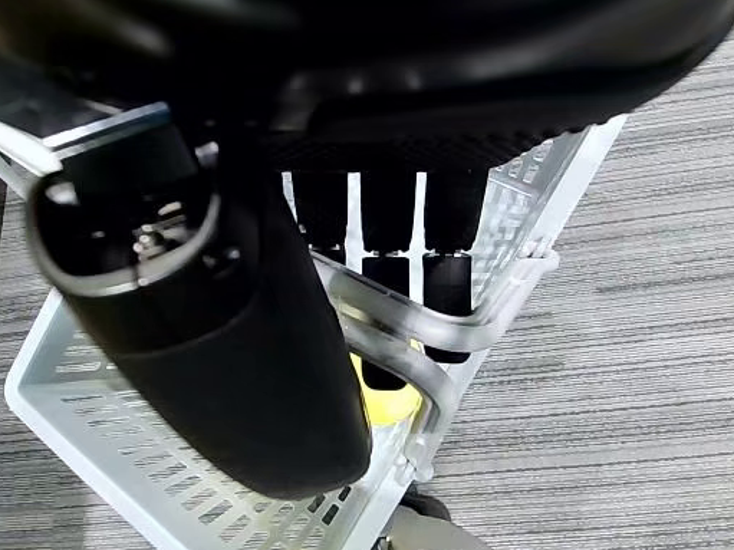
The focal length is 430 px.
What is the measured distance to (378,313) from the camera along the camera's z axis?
0.355ft

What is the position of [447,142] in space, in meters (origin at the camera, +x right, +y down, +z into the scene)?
(0.012, -0.020, 0.069)

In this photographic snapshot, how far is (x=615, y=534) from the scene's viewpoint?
50.7 cm

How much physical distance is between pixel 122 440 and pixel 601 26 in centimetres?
34.1

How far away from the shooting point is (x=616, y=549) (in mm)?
502

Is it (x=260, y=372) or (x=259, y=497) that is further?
(x=259, y=497)

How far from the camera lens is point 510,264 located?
6.05 inches

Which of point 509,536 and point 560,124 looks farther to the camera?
point 509,536

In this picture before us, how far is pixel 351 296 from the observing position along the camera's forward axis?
0.11 meters

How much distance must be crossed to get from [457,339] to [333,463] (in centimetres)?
4.9

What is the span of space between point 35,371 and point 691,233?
0.77 m

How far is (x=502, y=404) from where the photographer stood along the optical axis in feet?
1.87

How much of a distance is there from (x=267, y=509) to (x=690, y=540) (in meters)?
0.52

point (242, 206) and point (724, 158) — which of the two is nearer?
point (242, 206)

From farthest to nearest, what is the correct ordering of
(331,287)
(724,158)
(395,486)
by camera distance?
(724,158)
(395,486)
(331,287)

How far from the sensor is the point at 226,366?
56 mm

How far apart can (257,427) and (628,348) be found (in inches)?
24.92

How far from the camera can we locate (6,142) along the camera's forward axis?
0.11m

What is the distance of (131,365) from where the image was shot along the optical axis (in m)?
0.05

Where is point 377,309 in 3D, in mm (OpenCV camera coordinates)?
(2, 9, 109)

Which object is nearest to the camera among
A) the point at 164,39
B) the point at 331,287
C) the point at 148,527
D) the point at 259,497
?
the point at 164,39

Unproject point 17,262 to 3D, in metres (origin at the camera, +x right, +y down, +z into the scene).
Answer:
(-0.584, -0.021, 0.716)

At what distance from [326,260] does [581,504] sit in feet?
1.89
